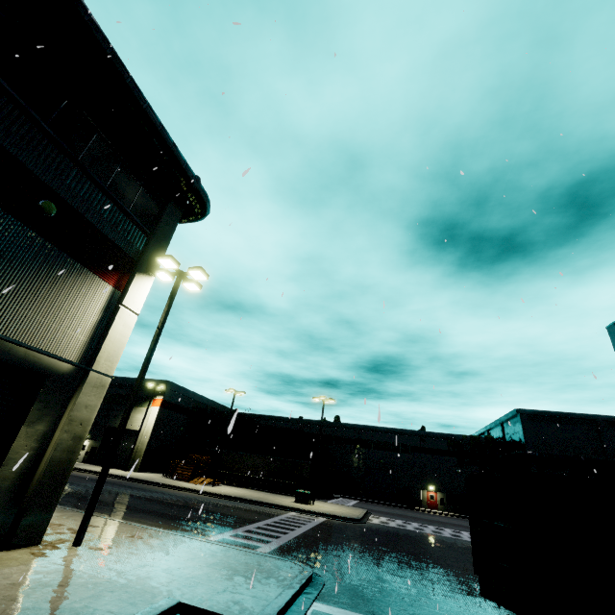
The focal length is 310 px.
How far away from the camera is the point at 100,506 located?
16312 mm

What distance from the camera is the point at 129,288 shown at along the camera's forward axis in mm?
11828

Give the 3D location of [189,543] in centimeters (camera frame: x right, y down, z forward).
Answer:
(-426, 855, 1114)

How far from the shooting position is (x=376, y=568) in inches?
492

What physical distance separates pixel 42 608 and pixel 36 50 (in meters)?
13.8

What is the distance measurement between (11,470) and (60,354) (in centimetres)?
323

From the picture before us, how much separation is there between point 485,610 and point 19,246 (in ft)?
58.0

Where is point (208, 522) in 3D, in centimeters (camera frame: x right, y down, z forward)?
(-532, 1148, 1644)

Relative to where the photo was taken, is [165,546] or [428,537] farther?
[428,537]

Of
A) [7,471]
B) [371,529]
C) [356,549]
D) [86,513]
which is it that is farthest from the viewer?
[371,529]

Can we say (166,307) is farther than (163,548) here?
Yes

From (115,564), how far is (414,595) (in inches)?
363

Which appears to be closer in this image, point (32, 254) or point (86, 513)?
point (32, 254)

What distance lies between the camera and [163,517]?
1603 centimetres

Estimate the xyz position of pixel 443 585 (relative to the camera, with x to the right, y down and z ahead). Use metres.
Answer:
(5.11, 10.45, 11.55)

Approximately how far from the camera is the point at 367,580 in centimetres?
1083

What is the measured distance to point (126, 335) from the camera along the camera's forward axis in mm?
11711

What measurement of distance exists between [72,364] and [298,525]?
16824 millimetres

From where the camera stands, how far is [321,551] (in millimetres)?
13945

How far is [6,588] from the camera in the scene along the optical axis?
623 cm

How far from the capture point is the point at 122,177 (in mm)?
11930

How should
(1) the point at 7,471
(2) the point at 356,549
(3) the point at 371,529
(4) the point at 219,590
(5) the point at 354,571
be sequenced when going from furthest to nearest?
(3) the point at 371,529
(2) the point at 356,549
(5) the point at 354,571
(1) the point at 7,471
(4) the point at 219,590

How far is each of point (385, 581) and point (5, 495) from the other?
1222 cm
